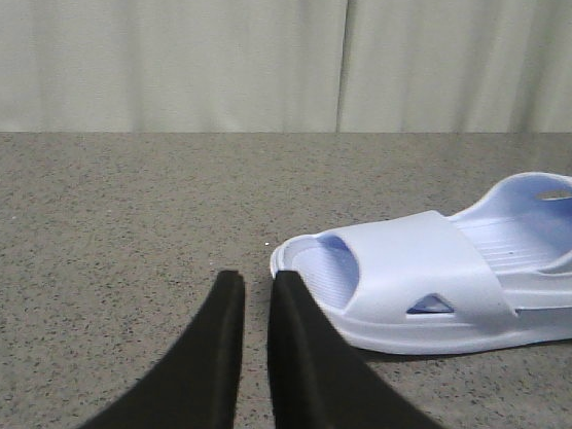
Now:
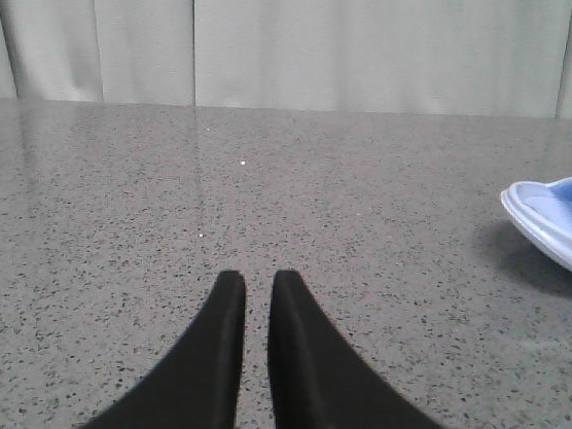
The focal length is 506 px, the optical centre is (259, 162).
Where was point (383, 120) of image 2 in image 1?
[180, 143]
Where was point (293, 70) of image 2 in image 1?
[81, 90]
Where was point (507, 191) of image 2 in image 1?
[276, 253]
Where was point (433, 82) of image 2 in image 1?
[228, 101]
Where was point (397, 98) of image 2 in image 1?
[195, 116]
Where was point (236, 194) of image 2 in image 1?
[0, 268]
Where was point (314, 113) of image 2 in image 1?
[108, 136]
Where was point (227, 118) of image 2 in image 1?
[2, 149]
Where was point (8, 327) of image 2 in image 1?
out of view
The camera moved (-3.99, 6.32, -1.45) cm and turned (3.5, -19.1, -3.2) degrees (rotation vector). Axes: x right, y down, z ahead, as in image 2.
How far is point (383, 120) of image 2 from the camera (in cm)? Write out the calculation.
Same point in image 1: (180, 143)
Lens distortion: small
Corrected for the turn = (180, 143) rotated by (-3.5, 19.1, 3.2) degrees = (351, 175)
Disparity in y = 175 − 120 = 55 px
Pixels from centre = 175 − 162 = 13 px
Depth = (focal length × move down − pixels from centre × move ahead) / disparity = (506 × 6.32 − 13 × (-1.45)) / 55 = (3197.92 − (-18.85)) / 55 = 3216.77 / 55 = 58.5 cm
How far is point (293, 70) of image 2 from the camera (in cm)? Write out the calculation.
Same point in image 1: (81, 90)
Lens distortion: small
Corrected for the turn = (81, 90) rotated by (-3.5, 19.1, 3.2) degrees = (260, 120)
Disparity in y = 120 − 70 = 50 px
Pixels from centre = 120 − 162 = -42 px
Depth = (focal length × move down − pixels from centre × move ahead) / disparity = (506 × 6.32 − (-42) × (-1.45)) / 50 = (3197.92 − 60.9) / 50 = 3137.02 / 50 = 62.7 cm
